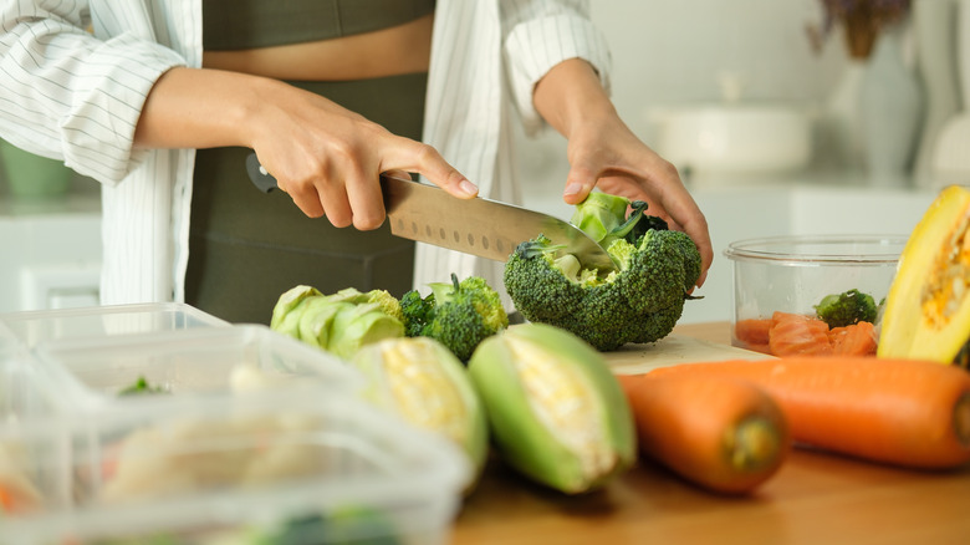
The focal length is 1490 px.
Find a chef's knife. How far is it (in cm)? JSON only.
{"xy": [465, 220], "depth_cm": 114.5}
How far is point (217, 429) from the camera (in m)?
0.713
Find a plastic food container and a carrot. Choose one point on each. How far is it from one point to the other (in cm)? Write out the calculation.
Plastic food container: pixel (189, 365), depth ≈ 85.1 cm
Carrot: pixel (709, 429), depth ≈ 79.8 cm
Offset across the image ≈ 29.0 cm
Depth offset = 85.1 − 79.8 = 5.3 cm
Distance = √(offset across the image² + depth offset²) = √(29.0² + 5.3²) = 29.5 cm
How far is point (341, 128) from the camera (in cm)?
114.0
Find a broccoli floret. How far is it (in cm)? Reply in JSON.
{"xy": [611, 293], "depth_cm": 107.0}
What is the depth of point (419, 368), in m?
0.798
